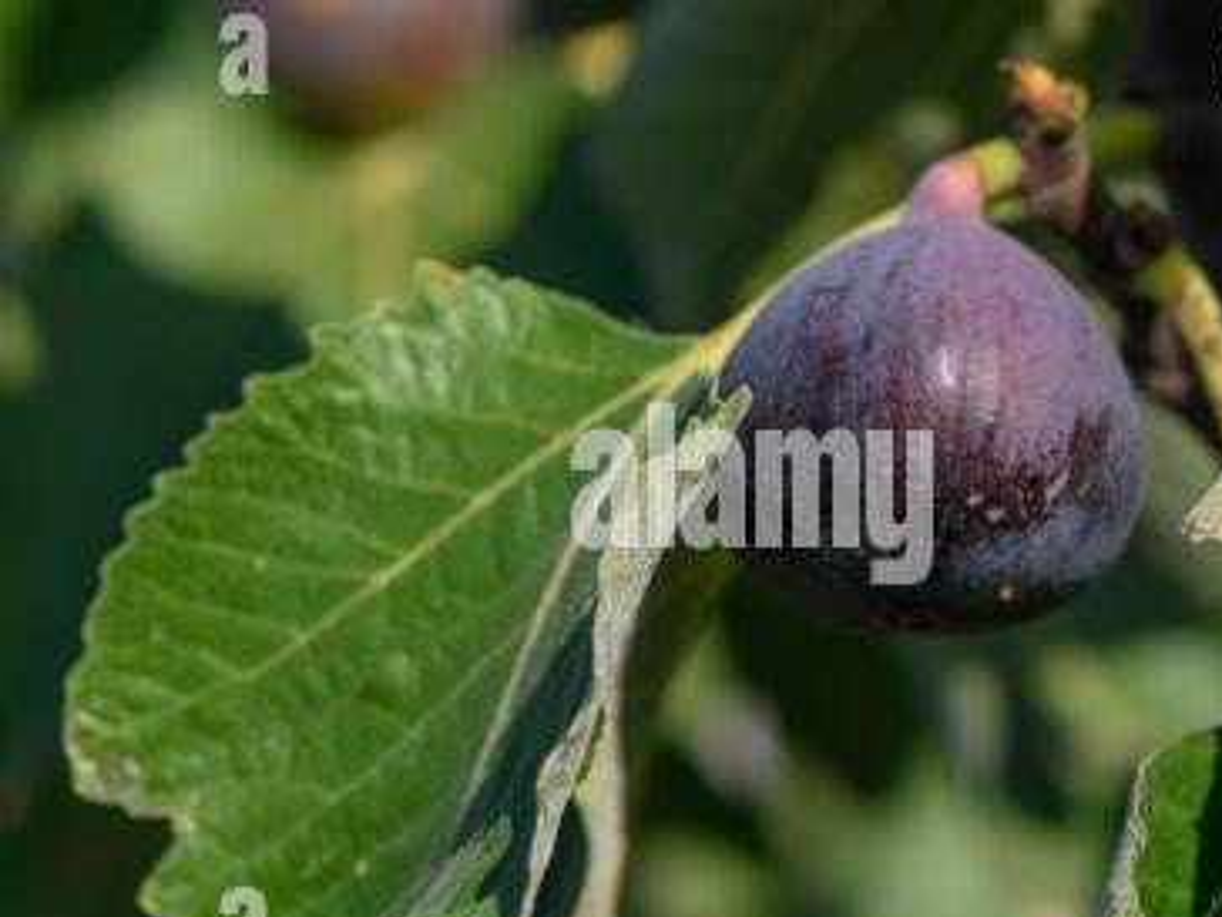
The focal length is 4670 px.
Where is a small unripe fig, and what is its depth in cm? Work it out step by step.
Location: (975, 401)
Opposite edges: (874, 236), (1035, 613)
Size in the image = √((1035 - 874)² + (613 - 236)²) = 410 px
Real size ≈ 4.3 cm
Depth = focal length × real size / size in the image = 4670 × 4.3 / 410 = 49.0 cm
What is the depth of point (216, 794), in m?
0.55
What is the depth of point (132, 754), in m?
0.56
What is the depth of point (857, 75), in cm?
70.3
